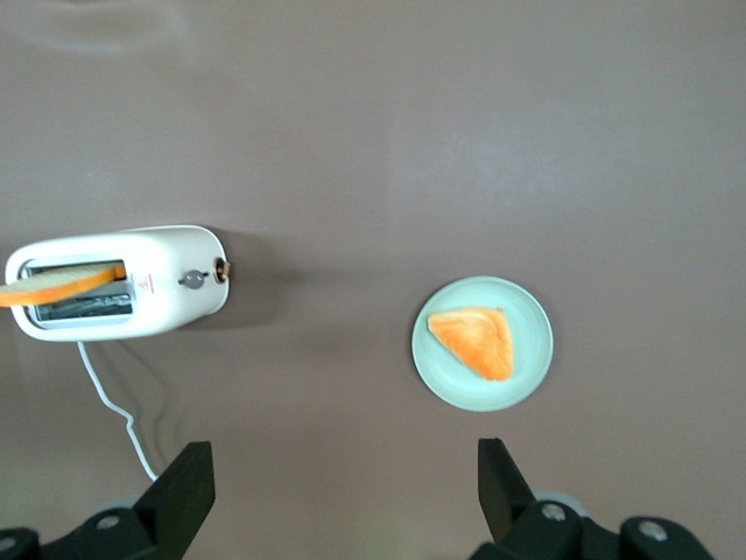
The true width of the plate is 20.3cm.
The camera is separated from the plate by 66.8cm.
